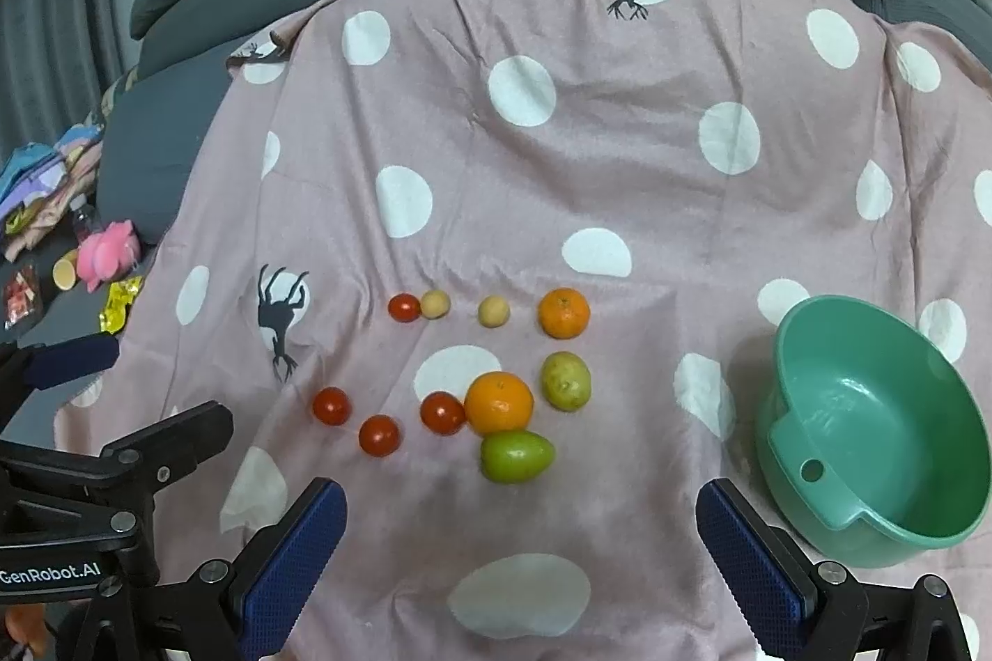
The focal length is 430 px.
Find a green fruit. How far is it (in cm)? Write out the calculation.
Location: (514, 457)
Endpoints: (481, 456), (554, 456)
Span in pixels = 554 − 481 = 73 px
Physical span ≈ 4.5 cm
Distance from the camera = focal length × physical span / span in pixels = 430 × 4.5 / 73 = 26.5 cm
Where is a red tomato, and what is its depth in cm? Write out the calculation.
Location: (444, 416)
Endpoints: (425, 398), (459, 428)
Span in pixels = √((459 − 425)² + (428 − 398)²) = 45 px
Physical span ≈ 3.1 cm
Distance from the camera = focal length × physical span / span in pixels = 430 × 3.1 / 45 = 29.6 cm
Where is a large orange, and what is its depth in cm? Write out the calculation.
Location: (498, 400)
Endpoints: (465, 407), (532, 396)
Span in pixels = √((532 − 465)² + (407 − 396)²) = 68 px
Physical span ≈ 4.5 cm
Distance from the camera = focal length × physical span / span in pixels = 430 × 4.5 / 68 = 28.5 cm
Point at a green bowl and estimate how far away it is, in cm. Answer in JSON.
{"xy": [873, 457], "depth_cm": 24.0}
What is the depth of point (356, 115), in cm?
36.7
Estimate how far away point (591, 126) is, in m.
0.353
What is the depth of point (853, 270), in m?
0.360
